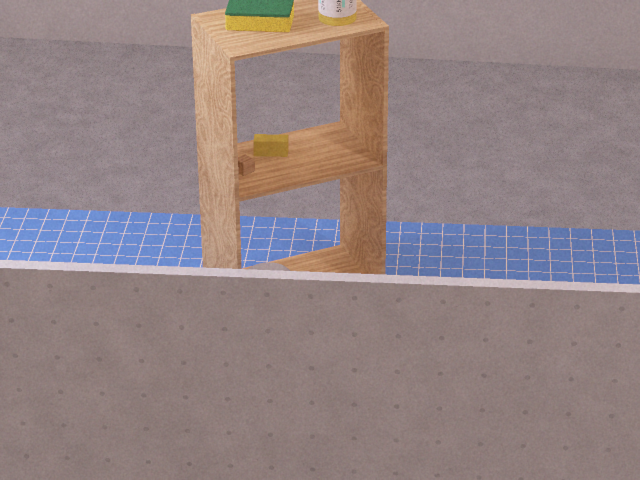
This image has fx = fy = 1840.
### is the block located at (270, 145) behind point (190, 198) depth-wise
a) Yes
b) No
b

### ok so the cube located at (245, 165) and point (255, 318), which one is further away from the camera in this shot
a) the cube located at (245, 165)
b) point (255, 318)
a

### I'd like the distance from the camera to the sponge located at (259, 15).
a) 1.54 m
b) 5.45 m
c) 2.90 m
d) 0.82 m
c

